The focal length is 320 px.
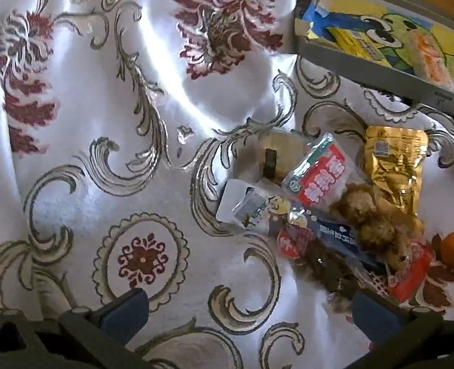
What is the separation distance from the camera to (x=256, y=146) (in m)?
0.270

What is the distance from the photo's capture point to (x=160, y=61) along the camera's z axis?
264 millimetres

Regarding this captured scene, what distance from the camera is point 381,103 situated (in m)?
0.254

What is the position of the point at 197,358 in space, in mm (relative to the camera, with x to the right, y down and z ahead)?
(-18, 98, 162)

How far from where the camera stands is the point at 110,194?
228 mm

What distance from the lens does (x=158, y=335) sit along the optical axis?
166 millimetres

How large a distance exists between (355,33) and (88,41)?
0.316 metres

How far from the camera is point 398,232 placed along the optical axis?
23.4 cm

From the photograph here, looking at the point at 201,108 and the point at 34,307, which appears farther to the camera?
the point at 201,108

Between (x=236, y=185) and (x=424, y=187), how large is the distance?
18.8 centimetres

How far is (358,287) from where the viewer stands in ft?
0.688

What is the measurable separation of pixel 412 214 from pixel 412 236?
0.027 meters

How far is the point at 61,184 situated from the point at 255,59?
19.6 centimetres

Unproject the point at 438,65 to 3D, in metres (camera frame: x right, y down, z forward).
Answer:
(0.250, -0.153, 0.305)

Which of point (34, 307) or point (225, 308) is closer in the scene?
point (34, 307)

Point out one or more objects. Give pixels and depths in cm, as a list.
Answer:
- gold foil pouch (397, 164): 25.3 cm
- floral cloth (98, 96): 25.6 cm
- red-and-white packet (319, 169): 24.9 cm
- grey tray (412, 86): 29.3 cm

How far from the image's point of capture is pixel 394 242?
229 millimetres
